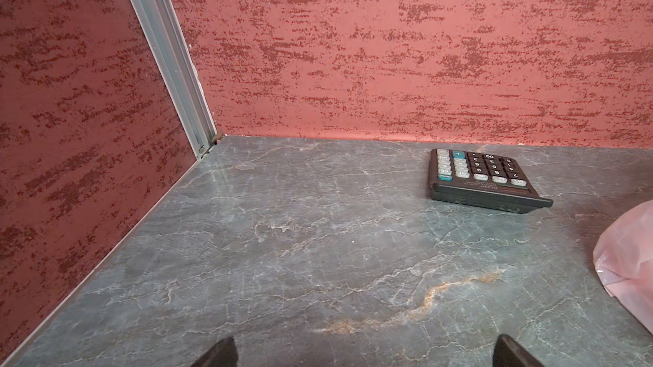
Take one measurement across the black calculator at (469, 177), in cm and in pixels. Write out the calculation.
Actual size ≈ 12.0 cm
Endpoints: (428, 171), (533, 188)
Size in the image = sqrt((533 - 428)^2 + (188 - 171)^2) = 106 px
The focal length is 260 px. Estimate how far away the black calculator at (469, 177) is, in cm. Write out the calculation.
Depth = focal length * actual size / size in the image = 260 * 12.0 / 106 = 29.4 cm
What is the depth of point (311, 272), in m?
0.243
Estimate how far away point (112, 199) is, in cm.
31.6
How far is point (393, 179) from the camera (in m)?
0.353
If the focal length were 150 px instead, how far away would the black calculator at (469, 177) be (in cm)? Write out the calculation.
Depth = focal length * actual size / size in the image = 150 * 12.0 / 106 = 17.0 cm
